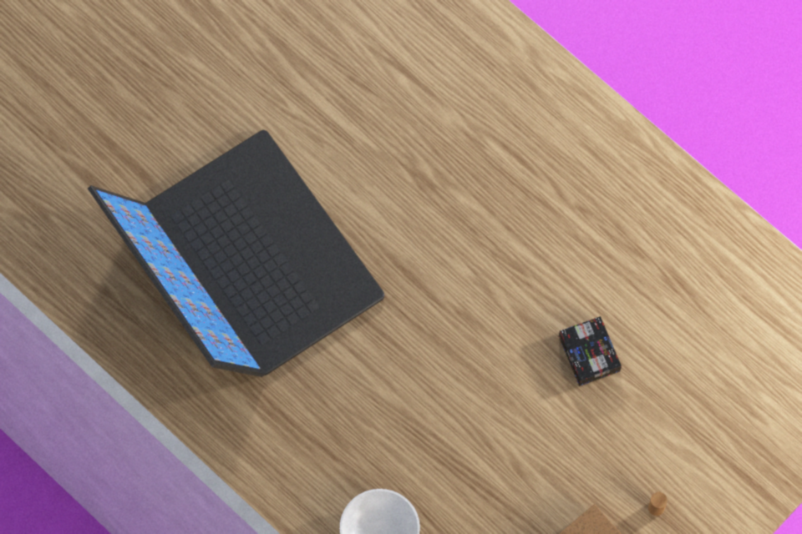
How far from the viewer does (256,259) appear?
4.668 m

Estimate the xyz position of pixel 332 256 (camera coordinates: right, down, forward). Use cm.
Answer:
(-11.0, -1.7, 467.2)

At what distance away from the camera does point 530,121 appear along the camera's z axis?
15.631 feet

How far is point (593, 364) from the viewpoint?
4.596 meters

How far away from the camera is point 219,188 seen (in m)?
4.707

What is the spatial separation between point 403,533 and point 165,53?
89.6 cm

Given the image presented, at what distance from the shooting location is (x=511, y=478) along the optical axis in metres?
4.565

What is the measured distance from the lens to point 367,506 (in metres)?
4.537

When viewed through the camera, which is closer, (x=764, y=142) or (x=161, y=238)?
(x=161, y=238)

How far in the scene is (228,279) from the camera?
4.657m

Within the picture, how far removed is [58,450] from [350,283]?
598mm

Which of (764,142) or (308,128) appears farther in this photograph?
(764,142)

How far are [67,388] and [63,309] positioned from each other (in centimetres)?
38.3

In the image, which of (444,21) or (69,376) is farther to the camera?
(444,21)

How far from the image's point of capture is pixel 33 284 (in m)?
4.665

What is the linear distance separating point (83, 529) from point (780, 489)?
130.0cm

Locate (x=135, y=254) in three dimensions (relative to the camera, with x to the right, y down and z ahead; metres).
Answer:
(-0.403, -0.018, 4.463)

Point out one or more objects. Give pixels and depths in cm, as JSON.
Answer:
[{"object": "laptop", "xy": [246, 258], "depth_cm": 466.9}, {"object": "cylinder", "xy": [657, 503], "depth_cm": 450.4}]
